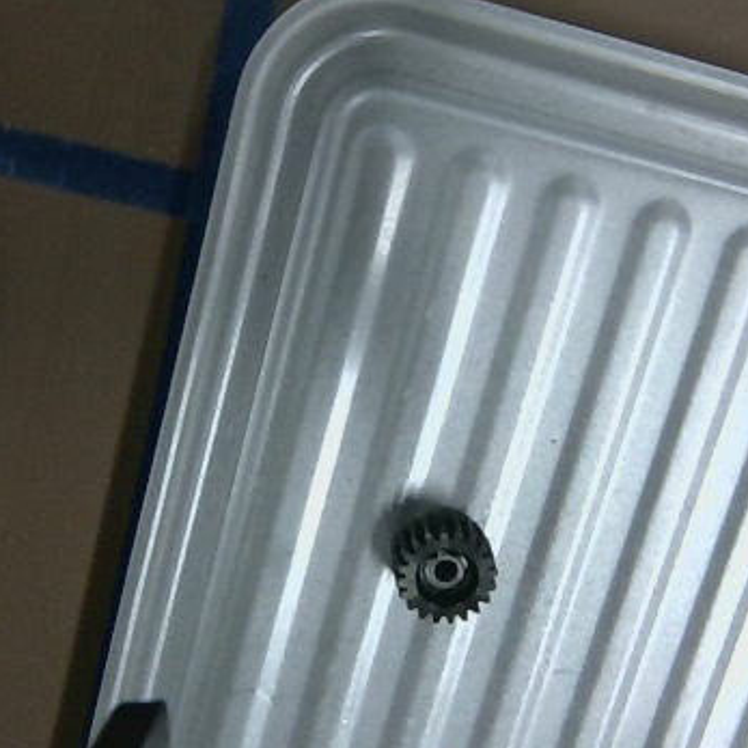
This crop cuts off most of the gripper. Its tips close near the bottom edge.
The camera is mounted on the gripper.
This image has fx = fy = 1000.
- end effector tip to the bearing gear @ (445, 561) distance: 5.0 cm
